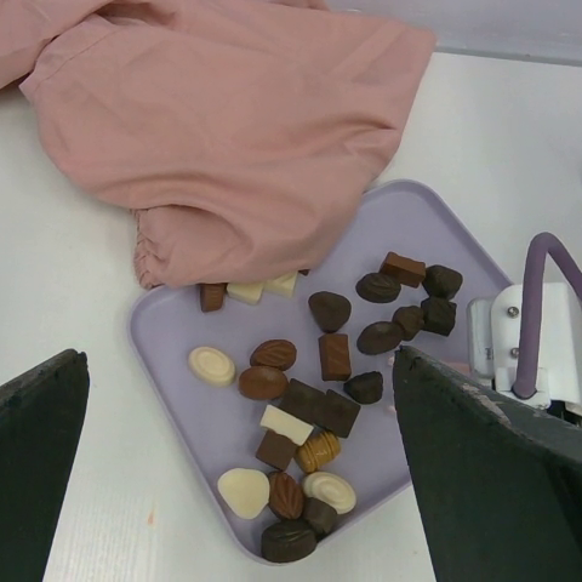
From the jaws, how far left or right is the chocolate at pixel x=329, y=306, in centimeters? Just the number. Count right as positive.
6.8

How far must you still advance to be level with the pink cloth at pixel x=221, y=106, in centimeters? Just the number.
33.6

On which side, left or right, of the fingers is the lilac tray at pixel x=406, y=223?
right

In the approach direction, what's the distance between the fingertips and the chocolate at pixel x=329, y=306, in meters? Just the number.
0.171

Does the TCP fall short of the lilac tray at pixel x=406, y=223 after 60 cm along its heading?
no

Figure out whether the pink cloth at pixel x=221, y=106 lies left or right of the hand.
left

